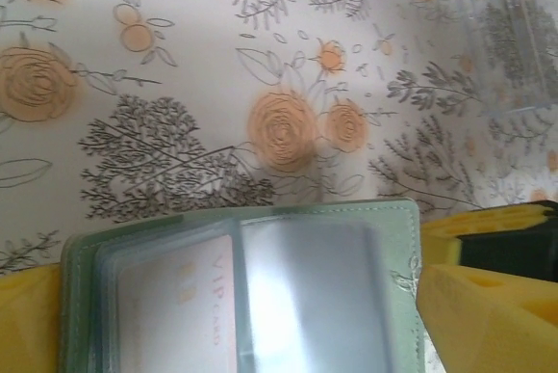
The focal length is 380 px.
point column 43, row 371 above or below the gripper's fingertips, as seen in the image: Below
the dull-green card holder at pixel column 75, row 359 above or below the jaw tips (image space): Below
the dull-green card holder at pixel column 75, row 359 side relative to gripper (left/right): Left
